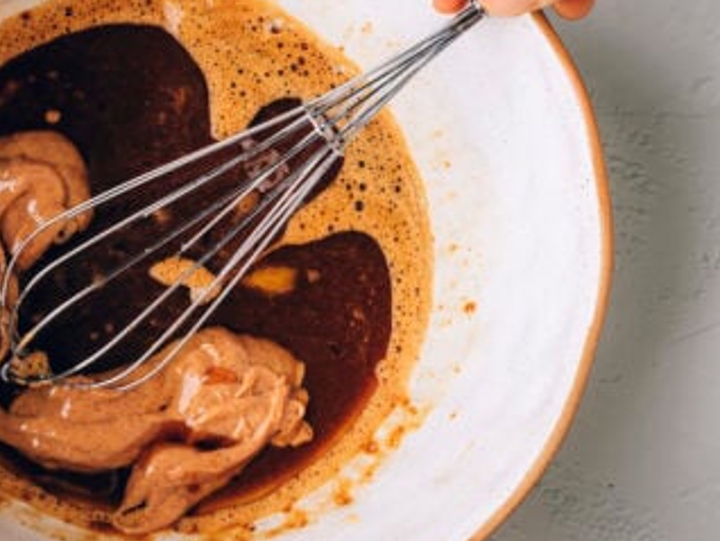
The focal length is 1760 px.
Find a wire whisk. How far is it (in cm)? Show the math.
Location: (186, 232)
Opposite edges: (1, 372), (481, 10)
Size in pixels = sqrt((481 - 1)**2 + (372 - 10)**2) = 601 px
Actual size ~ 18.5 cm
Distance = focal length * actual size / size in pixels = 1760 * 18.5 / 601 = 54.2 cm
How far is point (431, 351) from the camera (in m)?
0.54
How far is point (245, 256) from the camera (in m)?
0.55
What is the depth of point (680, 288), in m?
0.53
